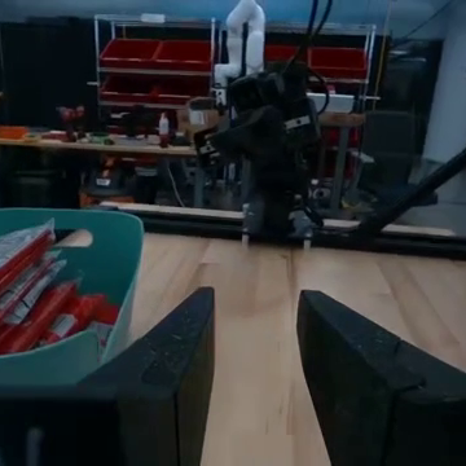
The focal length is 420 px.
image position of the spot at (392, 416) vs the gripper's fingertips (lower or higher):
Lower.
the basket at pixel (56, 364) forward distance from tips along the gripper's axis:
9.0 centimeters.
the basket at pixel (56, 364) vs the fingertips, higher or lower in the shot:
Lower.
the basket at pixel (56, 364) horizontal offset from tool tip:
10.1 centimeters left.
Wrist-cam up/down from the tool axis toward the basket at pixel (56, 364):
Down.
